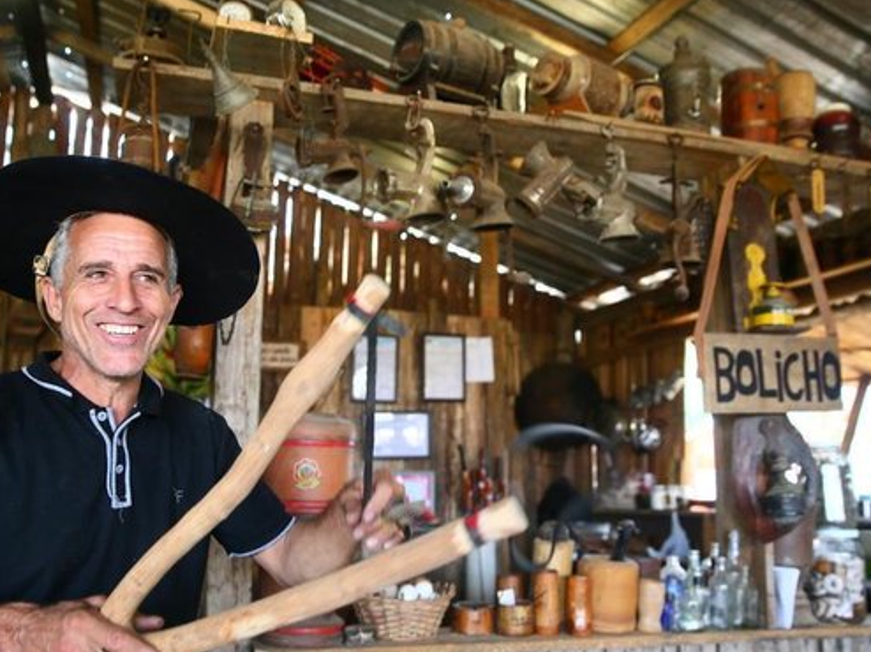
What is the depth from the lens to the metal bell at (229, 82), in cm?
309.8
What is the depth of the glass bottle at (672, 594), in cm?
346.7
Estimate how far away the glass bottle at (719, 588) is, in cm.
352.0
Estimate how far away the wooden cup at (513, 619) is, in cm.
327.3
